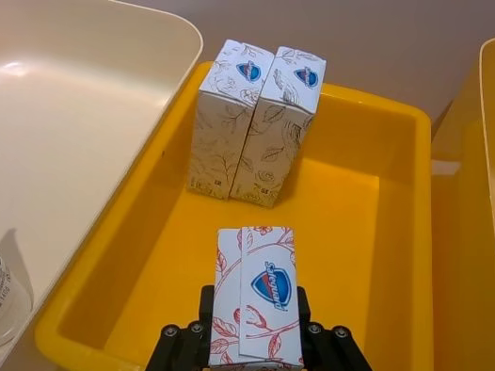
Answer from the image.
<question>What would you say the width of the carton @ <286, 108> is?
[A] 33 millimeters
[B] 152 millimeters
[C] 15 millimeters
[D] 71 millimeters</question>
<answer>A</answer>
<question>Now determine: the yellow bin @ <355, 198> or the carton @ <286, 108>, which is farther from the camera?
[A] the yellow bin
[B] the carton</question>
<answer>A</answer>
<question>What's the physical length of the carton @ <286, 108>?
[A] 60 millimeters
[B] 111 millimeters</question>
<answer>B</answer>
